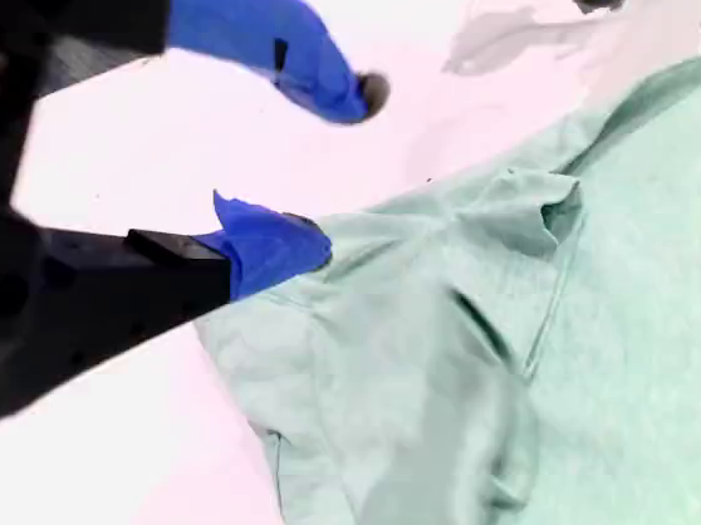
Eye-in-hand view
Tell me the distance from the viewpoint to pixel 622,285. around 143mm
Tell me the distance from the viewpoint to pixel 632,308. around 139mm
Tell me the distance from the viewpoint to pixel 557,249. around 156mm
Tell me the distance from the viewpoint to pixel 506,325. around 153mm
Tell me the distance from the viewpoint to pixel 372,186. around 222mm
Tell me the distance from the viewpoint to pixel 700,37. around 168mm
